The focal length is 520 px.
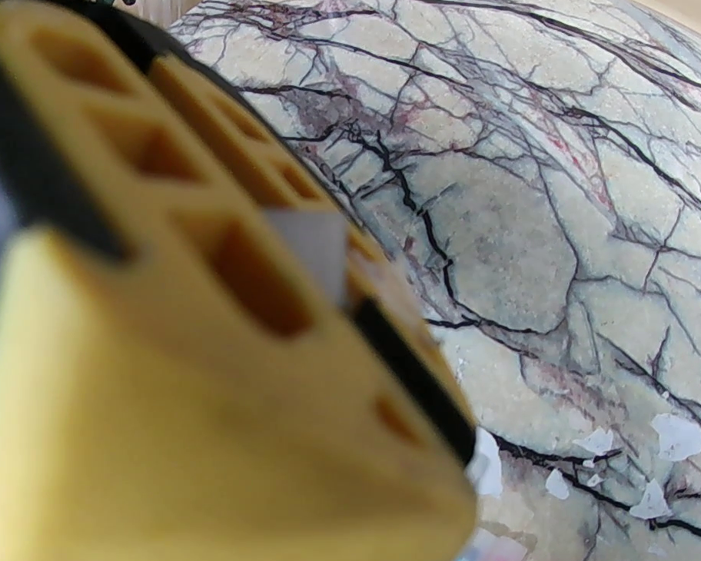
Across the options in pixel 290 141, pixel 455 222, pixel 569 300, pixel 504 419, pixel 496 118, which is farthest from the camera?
pixel 290 141

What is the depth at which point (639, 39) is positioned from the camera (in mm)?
355

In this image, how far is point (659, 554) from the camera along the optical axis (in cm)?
18.8

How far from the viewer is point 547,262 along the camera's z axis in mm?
277

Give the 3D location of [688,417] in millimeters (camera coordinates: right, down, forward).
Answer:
(183, 66, 217)

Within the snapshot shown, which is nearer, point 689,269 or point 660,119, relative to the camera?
point 689,269

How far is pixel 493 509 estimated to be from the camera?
22.1 centimetres

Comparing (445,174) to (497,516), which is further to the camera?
(445,174)

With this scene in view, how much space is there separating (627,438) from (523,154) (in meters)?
0.18

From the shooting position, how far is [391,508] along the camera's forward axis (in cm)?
3.3

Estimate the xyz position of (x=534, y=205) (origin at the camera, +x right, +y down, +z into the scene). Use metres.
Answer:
(0.113, -0.046, 0.297)

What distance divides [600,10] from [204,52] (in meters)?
0.39

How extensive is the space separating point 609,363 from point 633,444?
45mm

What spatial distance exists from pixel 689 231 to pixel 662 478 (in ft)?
0.49

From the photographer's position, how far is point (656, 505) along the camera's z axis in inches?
7.91

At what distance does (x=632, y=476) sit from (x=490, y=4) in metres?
0.40

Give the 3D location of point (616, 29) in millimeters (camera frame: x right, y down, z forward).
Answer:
(247, -223, 364)

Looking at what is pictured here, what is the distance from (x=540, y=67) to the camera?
354mm

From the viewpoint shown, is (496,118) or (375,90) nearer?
(496,118)

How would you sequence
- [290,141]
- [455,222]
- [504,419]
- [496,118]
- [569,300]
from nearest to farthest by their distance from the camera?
[504,419]
[569,300]
[455,222]
[496,118]
[290,141]

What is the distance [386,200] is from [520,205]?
8.4cm

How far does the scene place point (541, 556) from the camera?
0.20m

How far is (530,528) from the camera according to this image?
21.2cm
